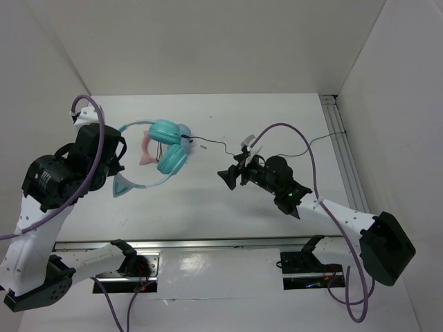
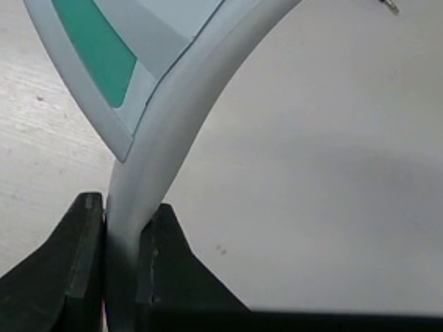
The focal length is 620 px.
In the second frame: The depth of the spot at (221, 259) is 49.4 centimetres.
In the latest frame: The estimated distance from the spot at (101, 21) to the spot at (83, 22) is 0.3 centimetres.
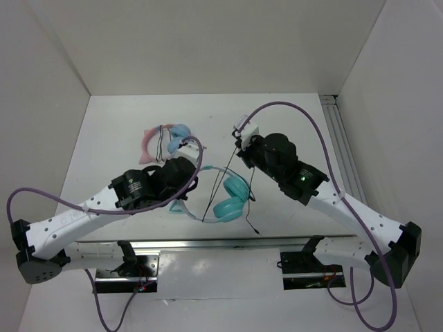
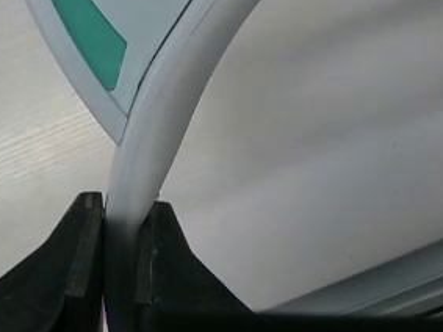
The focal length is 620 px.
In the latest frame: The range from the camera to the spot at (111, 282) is 12.1 centimetres.
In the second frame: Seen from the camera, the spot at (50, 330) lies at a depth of 6.9 centimetres.
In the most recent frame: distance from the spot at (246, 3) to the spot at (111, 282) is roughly 6.0 centimetres
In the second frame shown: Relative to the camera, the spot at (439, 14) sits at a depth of 51.9 centimetres.
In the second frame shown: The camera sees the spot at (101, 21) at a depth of 11.2 centimetres.
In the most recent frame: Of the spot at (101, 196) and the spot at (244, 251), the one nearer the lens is the spot at (101, 196).
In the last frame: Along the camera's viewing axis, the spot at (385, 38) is 35.9 centimetres out.
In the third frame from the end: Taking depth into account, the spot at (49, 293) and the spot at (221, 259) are 41.1 centimetres apart.
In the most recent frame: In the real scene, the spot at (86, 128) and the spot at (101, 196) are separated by 23.0 centimetres, point to point.
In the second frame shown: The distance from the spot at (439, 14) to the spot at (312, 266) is 23.0 centimetres.
